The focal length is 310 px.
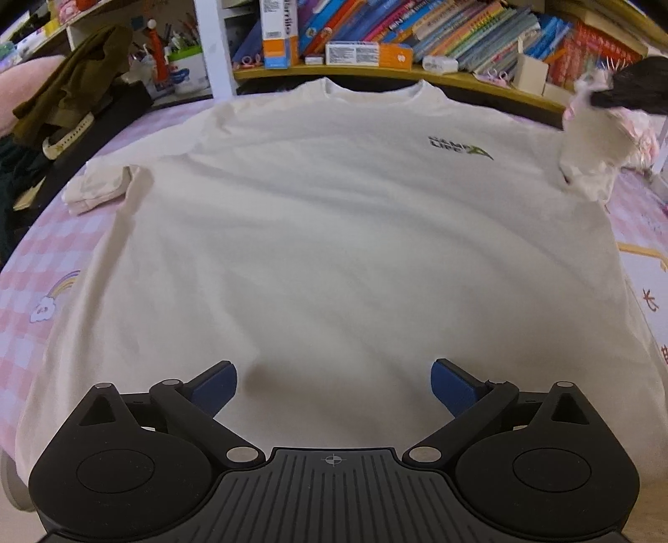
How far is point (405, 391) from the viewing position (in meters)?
0.15

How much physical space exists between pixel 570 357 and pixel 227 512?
208mm

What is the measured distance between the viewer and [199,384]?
0.333ft

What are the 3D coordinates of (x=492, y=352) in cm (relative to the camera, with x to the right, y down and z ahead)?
(9.3, 3.8, 16.5)

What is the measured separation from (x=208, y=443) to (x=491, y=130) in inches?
18.06

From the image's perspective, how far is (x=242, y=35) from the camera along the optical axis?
0.43 meters

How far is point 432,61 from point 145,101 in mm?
559

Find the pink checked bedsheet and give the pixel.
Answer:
(25, 301)

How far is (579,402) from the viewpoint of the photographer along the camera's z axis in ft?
0.23

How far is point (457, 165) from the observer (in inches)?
11.11

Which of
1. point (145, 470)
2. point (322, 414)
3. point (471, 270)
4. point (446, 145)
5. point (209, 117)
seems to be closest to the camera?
point (145, 470)

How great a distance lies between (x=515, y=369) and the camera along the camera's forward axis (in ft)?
0.52

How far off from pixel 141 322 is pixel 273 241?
0.11 meters

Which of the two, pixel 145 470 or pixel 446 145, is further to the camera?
pixel 446 145

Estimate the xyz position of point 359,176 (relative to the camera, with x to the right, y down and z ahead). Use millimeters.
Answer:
(22, -99, 265)

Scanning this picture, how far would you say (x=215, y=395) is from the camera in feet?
0.37

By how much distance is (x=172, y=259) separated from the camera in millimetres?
213
